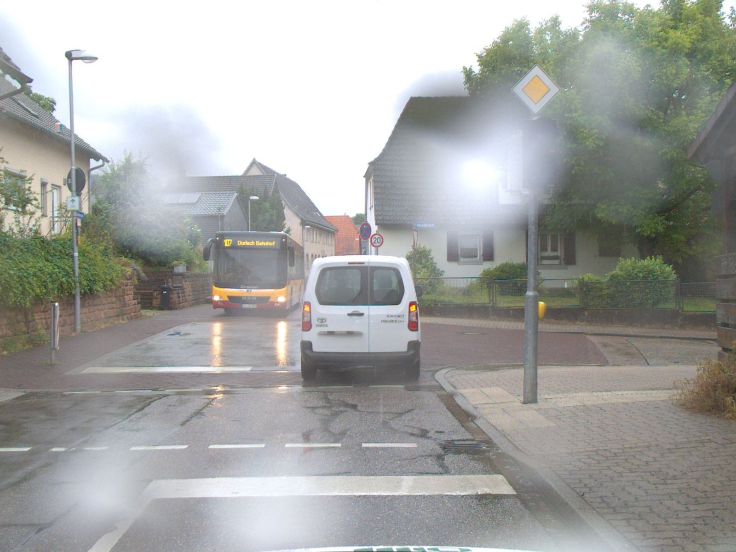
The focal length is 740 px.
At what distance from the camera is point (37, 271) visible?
15.3 metres

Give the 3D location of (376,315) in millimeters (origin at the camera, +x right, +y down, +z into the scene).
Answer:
(111, 532, 10419)

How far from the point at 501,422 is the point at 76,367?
7.78 metres

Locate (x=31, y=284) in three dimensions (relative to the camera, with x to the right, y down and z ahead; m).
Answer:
(-6.80, 0.17, 15.08)

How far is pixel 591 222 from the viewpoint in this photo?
106ft

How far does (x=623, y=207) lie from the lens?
26091mm

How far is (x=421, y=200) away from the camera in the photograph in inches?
1313

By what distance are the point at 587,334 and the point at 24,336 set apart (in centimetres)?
1334

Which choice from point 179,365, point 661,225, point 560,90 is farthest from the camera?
point 661,225

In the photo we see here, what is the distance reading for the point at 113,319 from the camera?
20.6 meters

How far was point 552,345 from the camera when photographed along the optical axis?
16.5 meters

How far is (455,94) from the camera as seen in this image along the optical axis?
8698 millimetres

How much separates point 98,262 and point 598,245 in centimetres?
2204

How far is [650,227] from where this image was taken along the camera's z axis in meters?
26.0

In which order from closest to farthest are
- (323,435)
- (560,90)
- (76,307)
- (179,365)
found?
(560,90), (323,435), (179,365), (76,307)

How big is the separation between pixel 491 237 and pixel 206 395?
24.2 metres

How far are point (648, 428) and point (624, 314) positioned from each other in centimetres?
1555

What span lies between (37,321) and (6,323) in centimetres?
84

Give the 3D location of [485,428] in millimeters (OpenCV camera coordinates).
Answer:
(1217, 1492, 7648)

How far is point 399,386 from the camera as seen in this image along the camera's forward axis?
34.2 ft

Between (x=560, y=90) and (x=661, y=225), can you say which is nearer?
(x=560, y=90)

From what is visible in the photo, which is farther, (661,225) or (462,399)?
(661,225)

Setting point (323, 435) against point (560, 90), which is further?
point (323, 435)
